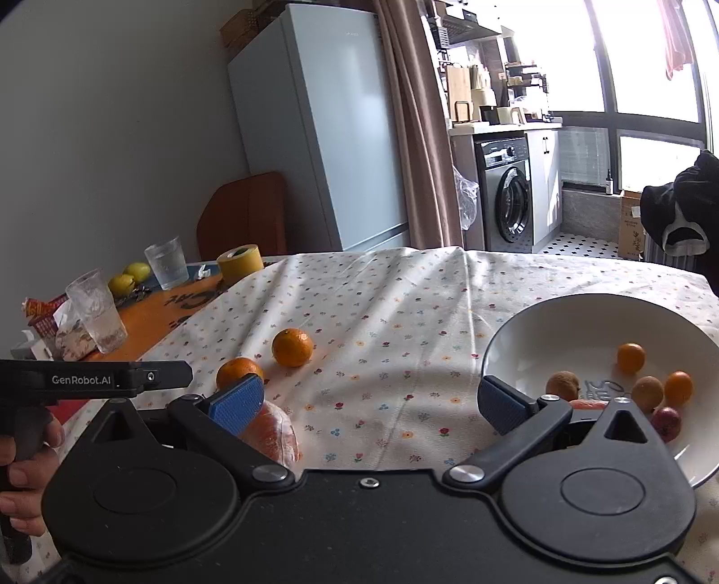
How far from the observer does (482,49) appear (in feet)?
6.943

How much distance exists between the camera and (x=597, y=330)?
0.242m

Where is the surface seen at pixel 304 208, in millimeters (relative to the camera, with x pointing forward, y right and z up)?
(1104, -219, 302)

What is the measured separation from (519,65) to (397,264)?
2.624 meters

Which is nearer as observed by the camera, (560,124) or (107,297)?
(107,297)

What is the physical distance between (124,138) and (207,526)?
1415mm

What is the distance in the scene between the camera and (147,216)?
1.070 m

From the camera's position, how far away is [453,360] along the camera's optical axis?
27.9 cm

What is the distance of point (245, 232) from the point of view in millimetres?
1134

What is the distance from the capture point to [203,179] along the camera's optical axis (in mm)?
1199

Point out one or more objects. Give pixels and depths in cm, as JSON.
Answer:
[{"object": "kumquat", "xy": [630, 358], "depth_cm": 20.0}, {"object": "washing machine", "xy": [510, 197], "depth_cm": 168.4}, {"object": "fridge", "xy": [314, 134], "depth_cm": 92.3}, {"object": "white bowl", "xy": [539, 324], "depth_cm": 25.4}, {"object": "pale orange wrapped fruit", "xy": [274, 433], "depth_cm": 22.1}]

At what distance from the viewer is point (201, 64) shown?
3.348 ft

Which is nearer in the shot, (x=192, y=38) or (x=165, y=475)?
(x=165, y=475)

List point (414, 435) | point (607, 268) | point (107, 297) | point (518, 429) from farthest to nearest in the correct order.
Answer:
point (107, 297)
point (607, 268)
point (414, 435)
point (518, 429)

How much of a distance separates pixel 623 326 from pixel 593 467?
252mm

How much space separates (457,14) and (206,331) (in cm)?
192.7

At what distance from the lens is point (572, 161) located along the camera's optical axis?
7.223 ft

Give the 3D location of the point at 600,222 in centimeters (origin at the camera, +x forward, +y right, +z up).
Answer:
(209.7, 178.7, 57.3)
